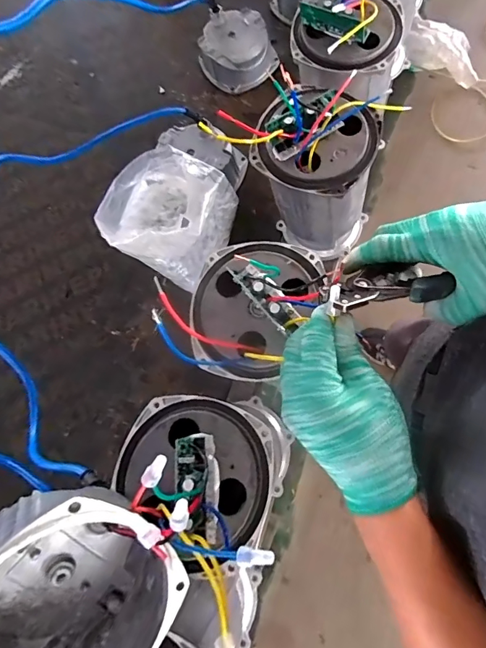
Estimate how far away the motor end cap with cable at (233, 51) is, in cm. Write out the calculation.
Edges: (238, 9), (238, 94)
Physical span ~ 15.3 cm
Span in the image = 94 - 9 = 85 px
Focal length ~ 410 px
Depth = focal length * physical span / span in the image = 410 * 15.3 / 85 = 73.8 cm
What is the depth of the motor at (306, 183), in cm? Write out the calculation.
Edges: (323, 90), (323, 259)
Physical span ~ 21.9 cm
Span in the image = 259 - 90 = 169 px
Depth = focal length * physical span / span in the image = 410 * 21.9 / 169 = 53.1 cm
